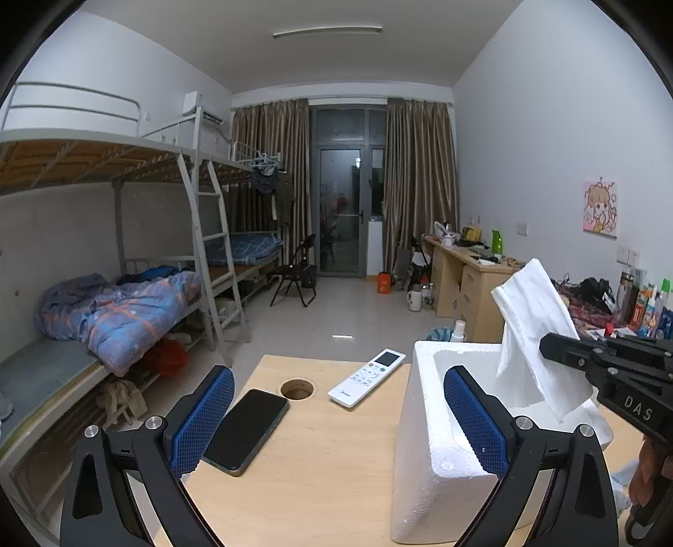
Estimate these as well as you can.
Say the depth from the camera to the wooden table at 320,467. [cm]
27

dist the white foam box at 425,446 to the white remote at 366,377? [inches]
11

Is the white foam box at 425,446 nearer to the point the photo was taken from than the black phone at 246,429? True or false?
true

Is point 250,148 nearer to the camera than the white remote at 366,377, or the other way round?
white remote at 366,377

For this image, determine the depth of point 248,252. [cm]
285

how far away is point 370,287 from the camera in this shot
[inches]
133

